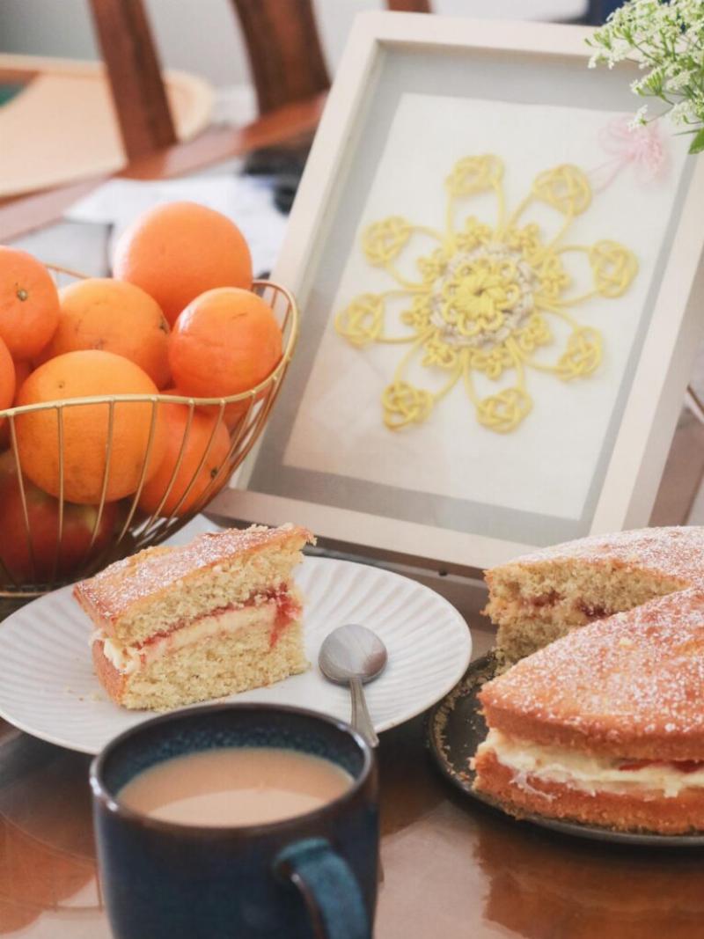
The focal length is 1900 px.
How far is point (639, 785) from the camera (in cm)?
70.6
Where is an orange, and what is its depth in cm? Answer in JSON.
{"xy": [88, 426], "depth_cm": 84.7}
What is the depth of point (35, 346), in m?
0.879
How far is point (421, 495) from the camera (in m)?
0.949
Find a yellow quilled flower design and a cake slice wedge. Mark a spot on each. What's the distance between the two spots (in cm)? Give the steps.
Yellow quilled flower design: at (487, 297), depth ~ 96.6 cm
Cake slice wedge: at (197, 617), depth ~ 81.2 cm
Difference across the image ~ 20.2 cm
Depth difference = 96.6 - 81.2 = 15.4 cm
Total distance = sqrt(difference across the image**2 + depth difference**2) = sqrt(20.2**2 + 15.4**2) = 25.4 cm
